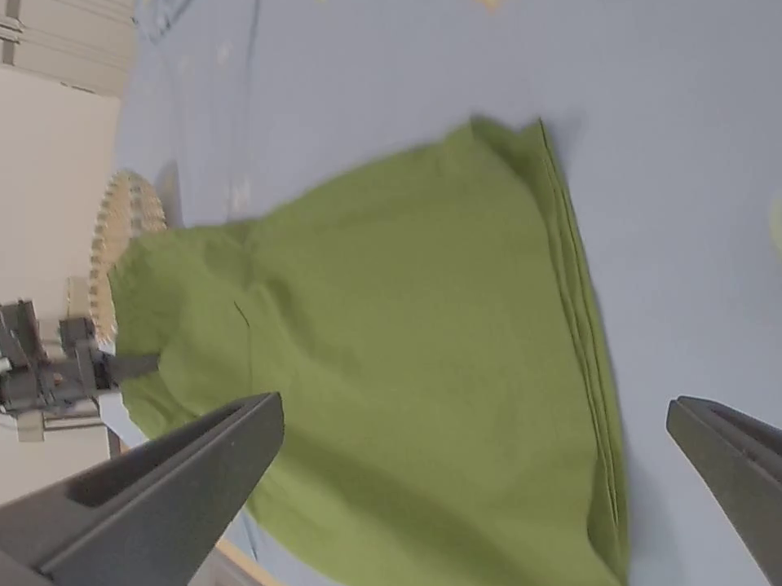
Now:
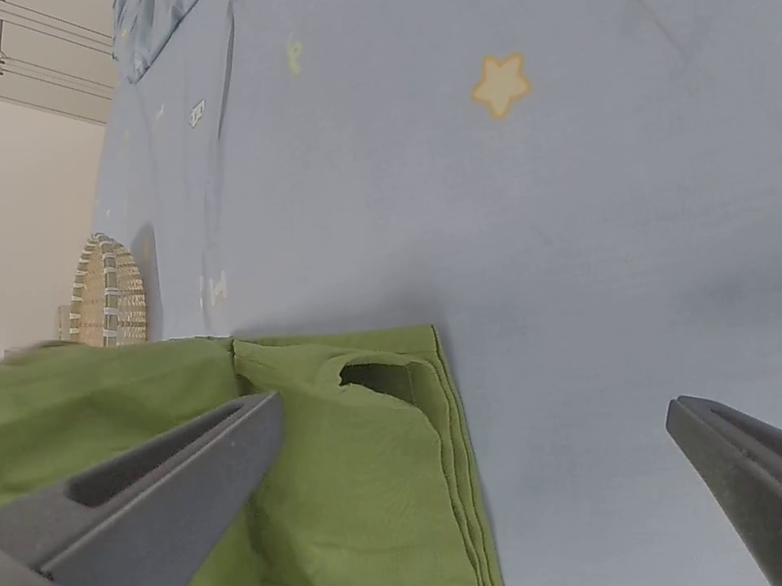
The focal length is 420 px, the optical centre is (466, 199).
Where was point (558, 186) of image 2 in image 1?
[536, 48]
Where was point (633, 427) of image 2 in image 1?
[598, 226]
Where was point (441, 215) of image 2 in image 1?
[444, 85]
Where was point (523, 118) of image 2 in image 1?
[511, 4]
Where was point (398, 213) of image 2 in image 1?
[408, 91]
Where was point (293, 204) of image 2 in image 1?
[316, 105]
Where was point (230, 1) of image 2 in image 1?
out of view
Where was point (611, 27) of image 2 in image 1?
out of view
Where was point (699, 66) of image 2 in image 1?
out of view
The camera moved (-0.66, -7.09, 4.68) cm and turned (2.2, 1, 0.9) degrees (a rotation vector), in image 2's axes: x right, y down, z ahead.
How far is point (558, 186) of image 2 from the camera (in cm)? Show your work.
Same point in image 1: (536, 48)
Lens distortion: small
Corrected for the turn = (536, 48) rotated by (-2.2, -1, -0.9) degrees = (525, 65)
Shift in y = 65 − 186 = -121 px
Pixels from centre = 65 − 199 = -134 px
Depth = (focal length × move down − pixels from centre × move ahead) ÷ shift = (420 × (-7.09) − (-134) × 4.68) ÷ (-121) = (-2977.8 − (-627.12)) ÷ (-121) = -2350.68 ÷ (-121) = 19.4 cm
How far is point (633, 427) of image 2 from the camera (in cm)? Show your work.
Same point in image 1: (598, 226)
Lens distortion: too large to triangulate
Depth ≈ 14.7 cm
